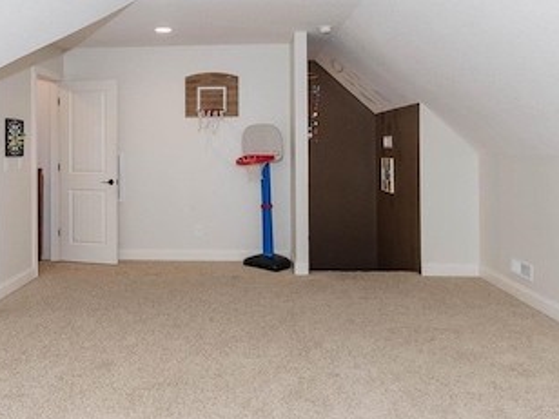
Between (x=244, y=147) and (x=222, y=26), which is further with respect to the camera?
(x=244, y=147)

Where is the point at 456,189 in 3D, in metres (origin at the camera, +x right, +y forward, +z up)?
(1.74, 6.07, 0.22)

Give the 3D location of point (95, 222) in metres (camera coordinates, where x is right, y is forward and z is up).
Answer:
(-2.05, 6.28, -0.14)

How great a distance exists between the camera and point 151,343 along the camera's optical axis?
3.85 meters

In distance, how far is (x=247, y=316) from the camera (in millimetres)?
4539

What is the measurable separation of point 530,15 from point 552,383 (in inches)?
77.3

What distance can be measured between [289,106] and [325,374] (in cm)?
370

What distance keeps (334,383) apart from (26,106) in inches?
147

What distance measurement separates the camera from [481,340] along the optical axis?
415 centimetres

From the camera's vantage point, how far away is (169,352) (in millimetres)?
3701

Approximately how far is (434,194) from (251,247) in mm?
2035

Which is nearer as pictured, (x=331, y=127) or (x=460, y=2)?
(x=460, y=2)

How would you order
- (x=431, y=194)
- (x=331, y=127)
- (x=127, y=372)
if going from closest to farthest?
(x=127, y=372)
(x=431, y=194)
(x=331, y=127)

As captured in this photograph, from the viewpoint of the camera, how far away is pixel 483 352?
3906 millimetres

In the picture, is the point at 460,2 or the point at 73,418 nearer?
the point at 73,418

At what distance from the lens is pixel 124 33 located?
18.1ft

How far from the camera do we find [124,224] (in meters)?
6.55

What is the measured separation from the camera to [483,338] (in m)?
4.19

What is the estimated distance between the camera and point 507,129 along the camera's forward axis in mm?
4800

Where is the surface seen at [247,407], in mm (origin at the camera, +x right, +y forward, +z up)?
(-173, 2995, -971)

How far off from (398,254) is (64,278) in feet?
12.0

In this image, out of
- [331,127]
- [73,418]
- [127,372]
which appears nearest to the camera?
[73,418]

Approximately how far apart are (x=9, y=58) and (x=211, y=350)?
2255 millimetres
